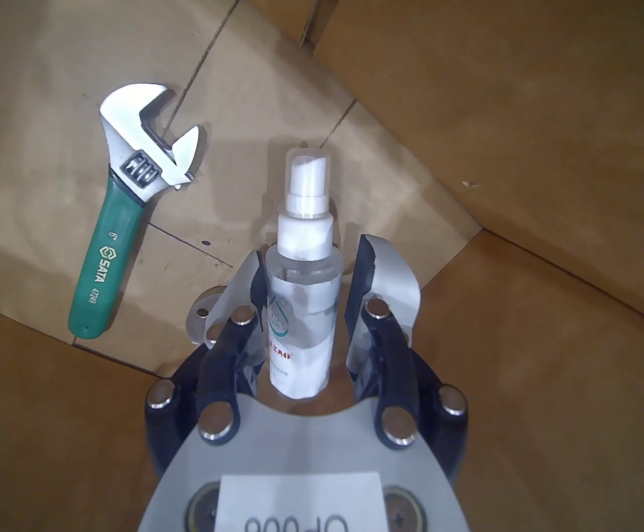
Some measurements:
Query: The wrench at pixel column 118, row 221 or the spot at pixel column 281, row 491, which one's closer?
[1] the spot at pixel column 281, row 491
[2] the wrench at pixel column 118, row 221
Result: 1
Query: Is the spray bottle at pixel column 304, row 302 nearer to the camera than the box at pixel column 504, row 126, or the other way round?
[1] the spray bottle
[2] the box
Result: 2
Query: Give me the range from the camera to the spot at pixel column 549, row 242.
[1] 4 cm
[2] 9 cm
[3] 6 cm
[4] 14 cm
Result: 2
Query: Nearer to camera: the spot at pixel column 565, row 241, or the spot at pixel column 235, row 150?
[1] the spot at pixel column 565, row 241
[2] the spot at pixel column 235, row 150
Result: 1
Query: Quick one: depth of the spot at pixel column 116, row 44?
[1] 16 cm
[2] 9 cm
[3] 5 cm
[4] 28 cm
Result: 2
